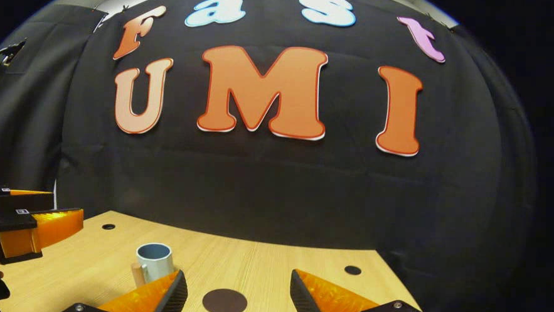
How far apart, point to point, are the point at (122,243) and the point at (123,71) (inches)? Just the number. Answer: 28.8
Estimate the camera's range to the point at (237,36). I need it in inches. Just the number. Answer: 20.3
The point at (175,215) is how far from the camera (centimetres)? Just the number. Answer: 60.4
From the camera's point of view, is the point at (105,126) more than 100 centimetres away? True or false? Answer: false
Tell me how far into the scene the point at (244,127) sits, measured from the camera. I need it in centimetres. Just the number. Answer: 54.2
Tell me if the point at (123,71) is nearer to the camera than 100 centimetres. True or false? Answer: true
